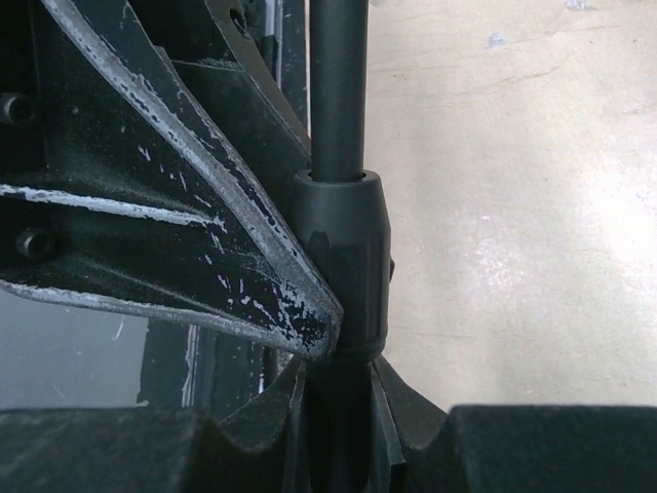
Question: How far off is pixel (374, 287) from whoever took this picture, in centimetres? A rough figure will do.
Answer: 9

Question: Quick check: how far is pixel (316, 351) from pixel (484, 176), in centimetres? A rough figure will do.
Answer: 28

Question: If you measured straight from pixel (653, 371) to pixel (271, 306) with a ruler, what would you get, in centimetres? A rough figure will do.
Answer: 26

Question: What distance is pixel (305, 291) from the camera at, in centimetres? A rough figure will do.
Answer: 9

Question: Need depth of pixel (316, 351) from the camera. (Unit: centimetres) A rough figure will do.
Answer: 9

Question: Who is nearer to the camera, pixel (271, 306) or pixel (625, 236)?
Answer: pixel (271, 306)

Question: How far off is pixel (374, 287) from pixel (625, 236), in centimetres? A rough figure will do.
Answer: 26

